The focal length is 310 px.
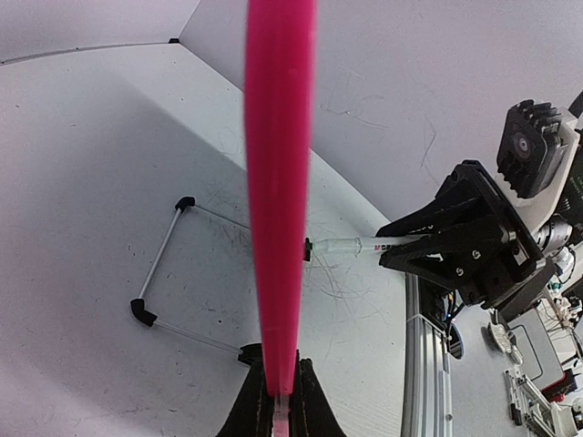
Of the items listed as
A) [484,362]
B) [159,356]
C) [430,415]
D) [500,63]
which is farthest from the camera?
[484,362]

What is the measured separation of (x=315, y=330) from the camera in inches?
13.20

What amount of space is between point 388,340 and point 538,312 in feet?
5.830

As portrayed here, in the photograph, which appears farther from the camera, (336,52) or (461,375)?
(336,52)

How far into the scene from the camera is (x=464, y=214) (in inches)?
7.42

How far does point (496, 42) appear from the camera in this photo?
0.478 m

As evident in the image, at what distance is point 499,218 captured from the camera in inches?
6.59

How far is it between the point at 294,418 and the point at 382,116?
65.6cm

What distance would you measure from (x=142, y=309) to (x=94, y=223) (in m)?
0.093

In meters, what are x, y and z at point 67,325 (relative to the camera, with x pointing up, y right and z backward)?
(-0.083, -0.159, -0.179)

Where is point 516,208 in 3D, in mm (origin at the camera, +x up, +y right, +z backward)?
(3, 159, -171)

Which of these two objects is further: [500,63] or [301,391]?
[500,63]

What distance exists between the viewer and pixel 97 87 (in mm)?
364

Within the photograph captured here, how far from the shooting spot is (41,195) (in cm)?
22.4

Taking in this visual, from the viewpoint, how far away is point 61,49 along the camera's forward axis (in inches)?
14.69

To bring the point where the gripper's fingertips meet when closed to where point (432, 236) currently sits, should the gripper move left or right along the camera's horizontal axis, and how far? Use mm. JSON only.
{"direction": "right", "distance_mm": 89}

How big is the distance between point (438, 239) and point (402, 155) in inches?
20.90

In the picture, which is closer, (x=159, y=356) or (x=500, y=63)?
(x=159, y=356)

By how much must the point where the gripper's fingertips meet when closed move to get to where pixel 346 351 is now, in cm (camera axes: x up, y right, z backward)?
(-11.4, 7.4, -24.6)

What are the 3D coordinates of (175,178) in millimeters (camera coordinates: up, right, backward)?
(40, -129, -352)

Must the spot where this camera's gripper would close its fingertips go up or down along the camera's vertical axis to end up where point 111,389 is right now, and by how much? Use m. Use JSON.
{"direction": "down", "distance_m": 0.073}

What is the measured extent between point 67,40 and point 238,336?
523mm

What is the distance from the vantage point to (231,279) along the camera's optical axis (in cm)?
31.1

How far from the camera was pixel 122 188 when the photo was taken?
293 mm

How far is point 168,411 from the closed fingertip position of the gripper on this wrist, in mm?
158

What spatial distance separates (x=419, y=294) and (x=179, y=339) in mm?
448

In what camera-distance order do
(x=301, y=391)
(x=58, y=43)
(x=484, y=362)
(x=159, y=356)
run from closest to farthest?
(x=301, y=391) → (x=159, y=356) → (x=58, y=43) → (x=484, y=362)
